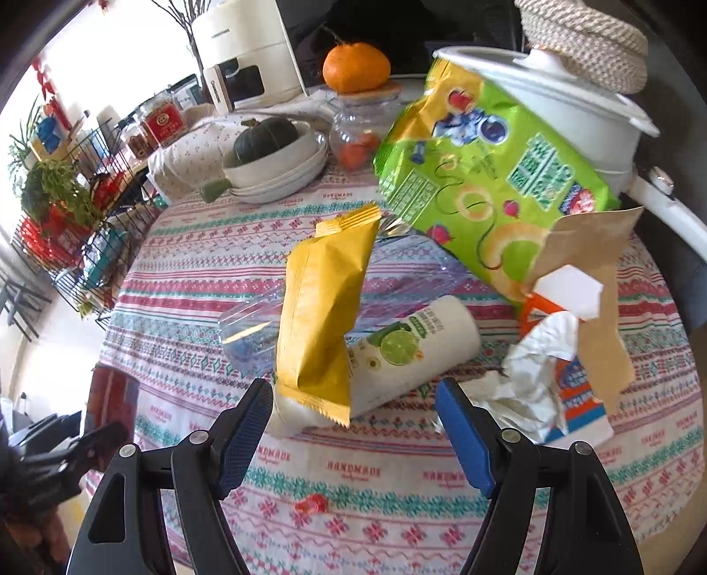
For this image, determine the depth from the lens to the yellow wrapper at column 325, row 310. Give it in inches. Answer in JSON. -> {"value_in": 5.1}
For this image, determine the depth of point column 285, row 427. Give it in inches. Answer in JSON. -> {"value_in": 6.8}
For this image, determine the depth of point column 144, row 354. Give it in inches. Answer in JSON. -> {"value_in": 10.5}
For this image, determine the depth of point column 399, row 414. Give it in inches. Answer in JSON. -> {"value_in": 7.6}
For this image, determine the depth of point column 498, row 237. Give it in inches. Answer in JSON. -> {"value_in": 6.7}
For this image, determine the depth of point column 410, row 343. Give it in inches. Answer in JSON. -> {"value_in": 6.7}
